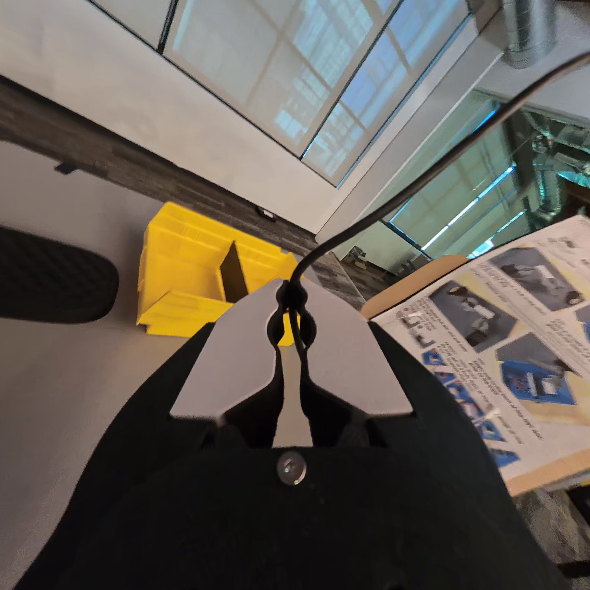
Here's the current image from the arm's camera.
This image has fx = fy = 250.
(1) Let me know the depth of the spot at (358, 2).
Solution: It's roughly 2159 mm from the lens.
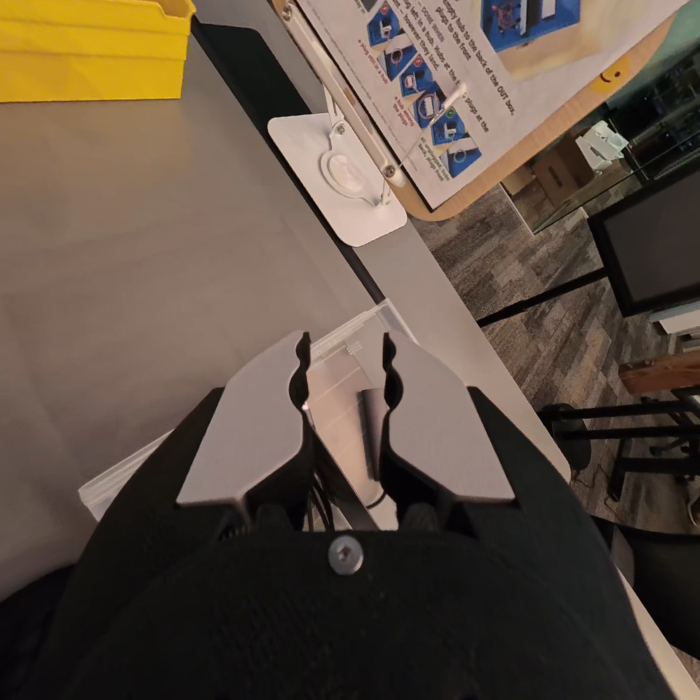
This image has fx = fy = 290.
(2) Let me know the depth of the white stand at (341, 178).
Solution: It's roughly 460 mm from the lens.
